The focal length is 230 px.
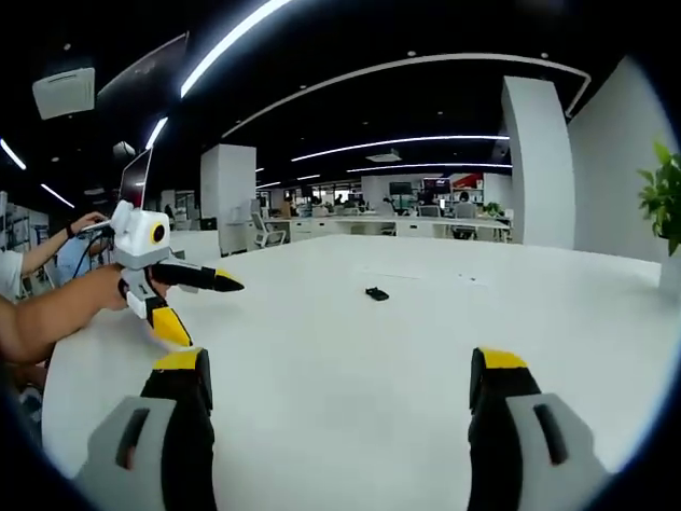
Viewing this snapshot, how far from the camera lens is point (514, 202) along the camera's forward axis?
2111 millimetres

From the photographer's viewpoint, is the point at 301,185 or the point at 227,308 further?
the point at 301,185

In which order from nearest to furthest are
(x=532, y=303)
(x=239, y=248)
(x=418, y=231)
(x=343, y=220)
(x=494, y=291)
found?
(x=532, y=303) → (x=494, y=291) → (x=418, y=231) → (x=343, y=220) → (x=239, y=248)

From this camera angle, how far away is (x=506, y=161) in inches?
155.43

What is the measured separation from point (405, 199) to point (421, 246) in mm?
4521

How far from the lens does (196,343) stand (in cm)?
21.2

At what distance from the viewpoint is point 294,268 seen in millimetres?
521

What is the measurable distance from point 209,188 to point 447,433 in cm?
543.5

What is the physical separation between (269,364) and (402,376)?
12.4 centimetres

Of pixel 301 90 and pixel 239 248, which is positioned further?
pixel 239 248

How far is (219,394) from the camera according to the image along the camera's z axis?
0.144 metres

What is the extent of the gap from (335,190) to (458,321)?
524.3cm

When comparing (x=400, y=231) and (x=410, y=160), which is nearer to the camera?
(x=400, y=231)

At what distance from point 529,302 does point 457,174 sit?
17.884ft

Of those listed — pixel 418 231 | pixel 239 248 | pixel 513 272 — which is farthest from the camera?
pixel 239 248

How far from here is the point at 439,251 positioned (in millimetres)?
647

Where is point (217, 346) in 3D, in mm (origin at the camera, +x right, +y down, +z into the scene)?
(-138, 102, 211)

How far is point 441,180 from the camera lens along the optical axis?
4.680 m

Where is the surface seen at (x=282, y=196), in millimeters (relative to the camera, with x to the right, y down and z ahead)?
(-1464, -1493, 5499)

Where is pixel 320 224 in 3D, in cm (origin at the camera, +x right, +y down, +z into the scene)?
(-26.5, -40.8, 298.7)

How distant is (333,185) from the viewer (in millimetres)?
5232

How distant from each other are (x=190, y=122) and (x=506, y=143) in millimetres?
6330

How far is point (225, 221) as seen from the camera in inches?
170.27
